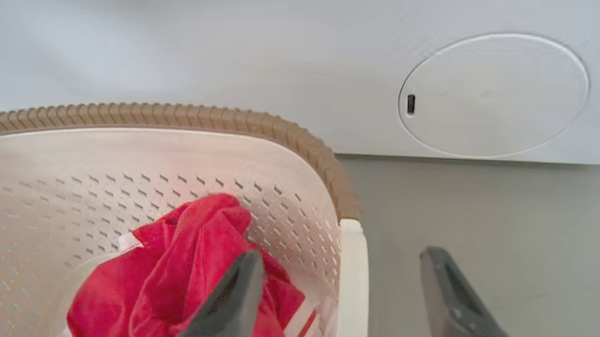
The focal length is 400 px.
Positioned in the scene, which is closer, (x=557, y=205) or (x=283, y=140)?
(x=283, y=140)

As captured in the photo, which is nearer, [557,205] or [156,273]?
[156,273]

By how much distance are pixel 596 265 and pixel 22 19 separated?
376mm

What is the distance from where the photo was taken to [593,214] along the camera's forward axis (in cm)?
25.3

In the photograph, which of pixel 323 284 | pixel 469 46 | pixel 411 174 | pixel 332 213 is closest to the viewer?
pixel 332 213

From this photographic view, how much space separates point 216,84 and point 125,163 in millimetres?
70

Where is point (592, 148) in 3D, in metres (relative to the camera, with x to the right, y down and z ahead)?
(0.189, -0.013, 0.237)

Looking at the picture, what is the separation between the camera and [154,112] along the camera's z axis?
19.8 centimetres

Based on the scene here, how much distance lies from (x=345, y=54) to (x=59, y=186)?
0.200 m

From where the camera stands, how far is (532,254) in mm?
252

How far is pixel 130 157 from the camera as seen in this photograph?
0.229m

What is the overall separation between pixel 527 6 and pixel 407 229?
0.164 metres

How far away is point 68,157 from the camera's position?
0.237 meters

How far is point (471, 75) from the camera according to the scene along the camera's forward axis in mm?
204

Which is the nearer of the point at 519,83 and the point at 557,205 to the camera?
the point at 519,83

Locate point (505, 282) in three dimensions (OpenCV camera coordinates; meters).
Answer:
(0.138, 0.077, 0.247)

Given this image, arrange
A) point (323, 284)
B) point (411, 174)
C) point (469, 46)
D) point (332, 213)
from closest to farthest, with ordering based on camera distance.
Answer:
point (332, 213), point (469, 46), point (323, 284), point (411, 174)

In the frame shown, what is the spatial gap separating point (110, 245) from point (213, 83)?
0.524 ft

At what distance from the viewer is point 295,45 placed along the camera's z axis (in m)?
0.208

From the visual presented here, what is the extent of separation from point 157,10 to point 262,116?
3.14 inches

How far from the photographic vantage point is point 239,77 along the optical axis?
9.29 inches

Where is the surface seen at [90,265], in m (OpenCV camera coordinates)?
(-0.164, 0.076, 0.316)

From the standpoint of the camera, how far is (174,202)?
0.260 m
